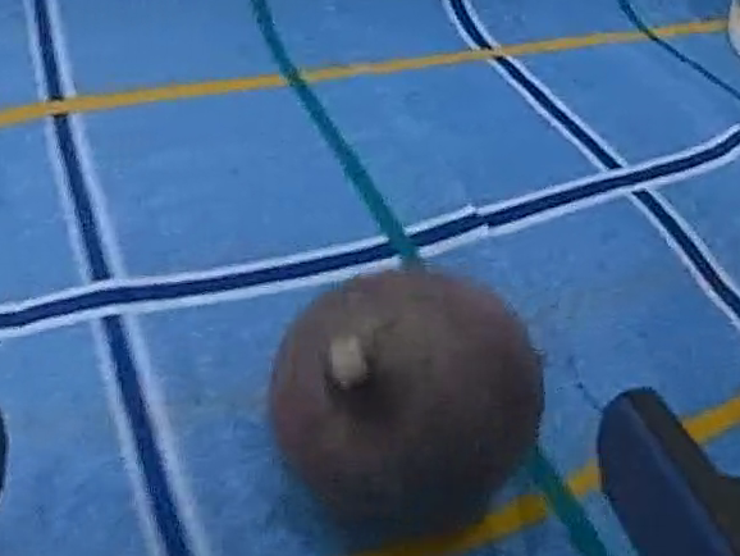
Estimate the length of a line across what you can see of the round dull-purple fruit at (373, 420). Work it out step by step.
Actual size ~ 5.0 cm
Edge pixels: (285, 467), (531, 338)
Size in the image = sqrt((531 - 285)**2 + (467 - 338)**2) = 278 px
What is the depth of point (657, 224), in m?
0.209
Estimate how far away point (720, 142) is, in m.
0.233
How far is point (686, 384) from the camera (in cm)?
16.9
